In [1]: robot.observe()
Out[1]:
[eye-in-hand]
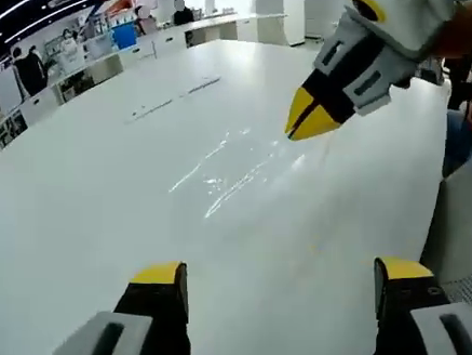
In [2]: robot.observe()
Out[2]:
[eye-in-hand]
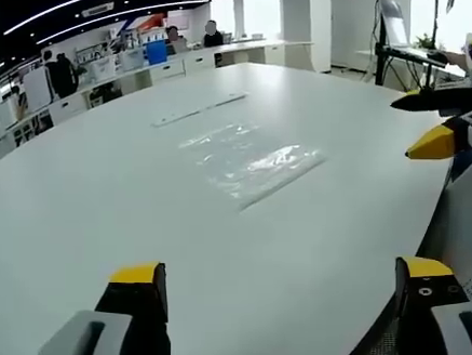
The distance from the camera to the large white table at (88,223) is 29.8cm.
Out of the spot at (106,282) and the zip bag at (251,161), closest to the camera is the spot at (106,282).
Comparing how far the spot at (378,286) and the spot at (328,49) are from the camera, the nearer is the spot at (378,286).
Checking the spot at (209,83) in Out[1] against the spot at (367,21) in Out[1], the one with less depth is the spot at (367,21) in Out[1].
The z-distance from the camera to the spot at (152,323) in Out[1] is 6.4cm.
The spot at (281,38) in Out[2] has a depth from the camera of 419.4cm.
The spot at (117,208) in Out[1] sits 30.1cm from the camera.
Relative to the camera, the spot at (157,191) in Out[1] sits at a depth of 31.7cm.
